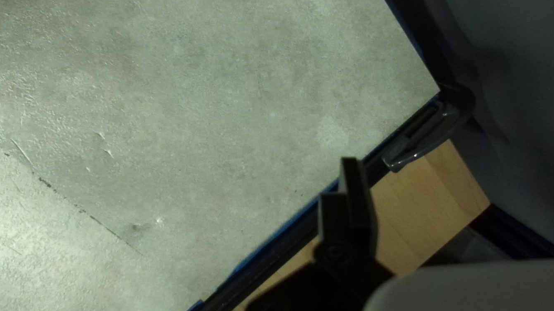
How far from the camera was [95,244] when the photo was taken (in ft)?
1.263

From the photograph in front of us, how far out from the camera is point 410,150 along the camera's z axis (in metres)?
0.396

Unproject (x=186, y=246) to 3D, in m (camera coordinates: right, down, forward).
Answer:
(-0.082, 0.084, 0.407)

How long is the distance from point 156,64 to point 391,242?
297 mm

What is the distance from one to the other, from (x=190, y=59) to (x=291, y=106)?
93 millimetres

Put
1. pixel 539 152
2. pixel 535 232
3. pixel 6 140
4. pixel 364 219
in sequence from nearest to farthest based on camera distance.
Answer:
pixel 364 219
pixel 6 140
pixel 539 152
pixel 535 232

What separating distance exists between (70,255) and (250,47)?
232 millimetres

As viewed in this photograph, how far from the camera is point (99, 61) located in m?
0.337

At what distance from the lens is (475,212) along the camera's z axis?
48.3 centimetres

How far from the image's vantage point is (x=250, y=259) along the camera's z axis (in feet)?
1.397

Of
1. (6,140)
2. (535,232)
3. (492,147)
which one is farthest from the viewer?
(535,232)

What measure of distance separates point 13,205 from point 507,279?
37.6cm

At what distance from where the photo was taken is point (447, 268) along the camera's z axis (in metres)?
0.079

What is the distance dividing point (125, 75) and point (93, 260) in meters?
0.165

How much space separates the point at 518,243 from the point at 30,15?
25.99 inches

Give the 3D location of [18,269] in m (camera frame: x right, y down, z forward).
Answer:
(-0.215, 0.095, 0.376)

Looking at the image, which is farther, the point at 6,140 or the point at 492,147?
the point at 492,147

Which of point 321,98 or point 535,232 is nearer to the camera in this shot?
point 321,98

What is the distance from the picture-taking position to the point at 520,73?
16.37 inches

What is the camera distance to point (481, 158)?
62.3 centimetres

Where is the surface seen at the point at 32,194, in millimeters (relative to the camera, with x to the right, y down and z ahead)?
(-193, 31, 358)

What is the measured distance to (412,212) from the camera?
18.16 inches

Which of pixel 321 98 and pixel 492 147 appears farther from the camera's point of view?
pixel 492 147
